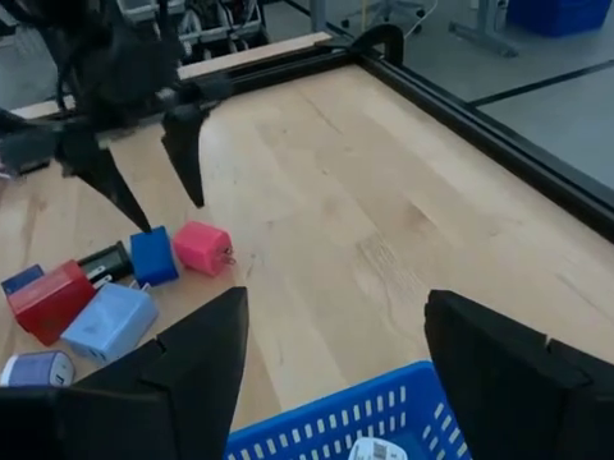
- Depth estimate for the point at (495, 152), please.
- 44.3 cm
- What's the camera's distance to the point at (218, 267)?
- 36.3 cm
- please estimate depth for the point at (322, 138)
- 51.5 cm
- How much more depth does the point at (530, 110) have than the point at (134, 303)?
- 177.6 cm
- Looking at this photo, is the point at (150, 427) farther from the camera than the point at (548, 222)?
- nope
